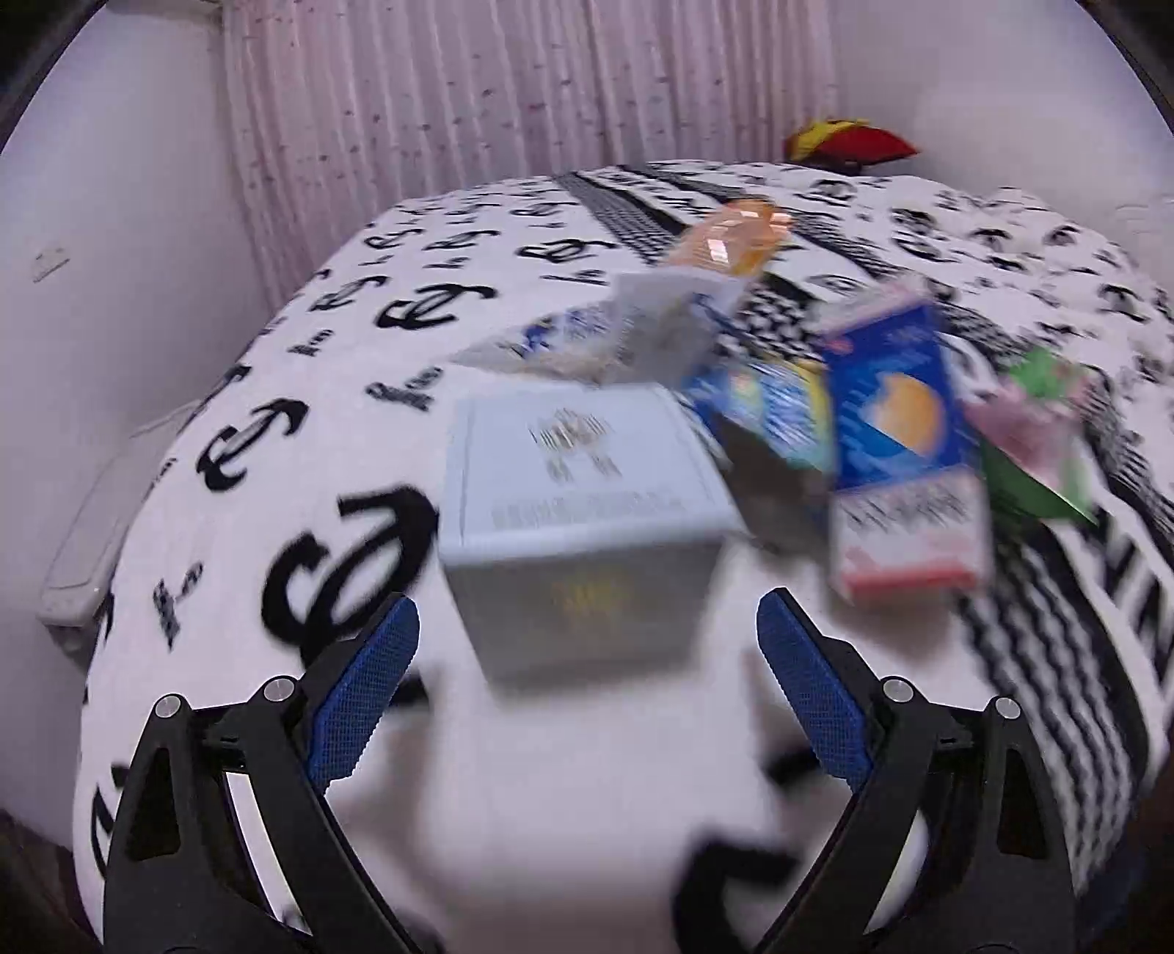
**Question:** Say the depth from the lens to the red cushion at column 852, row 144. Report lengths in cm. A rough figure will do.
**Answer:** 126 cm

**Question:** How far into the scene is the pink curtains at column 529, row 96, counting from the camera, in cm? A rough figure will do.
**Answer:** 143 cm

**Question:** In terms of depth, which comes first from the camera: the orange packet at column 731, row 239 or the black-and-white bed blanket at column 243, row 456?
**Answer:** The orange packet

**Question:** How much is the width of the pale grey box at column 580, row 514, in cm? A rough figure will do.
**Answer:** 6 cm

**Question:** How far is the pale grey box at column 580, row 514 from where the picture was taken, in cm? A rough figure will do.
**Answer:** 9 cm

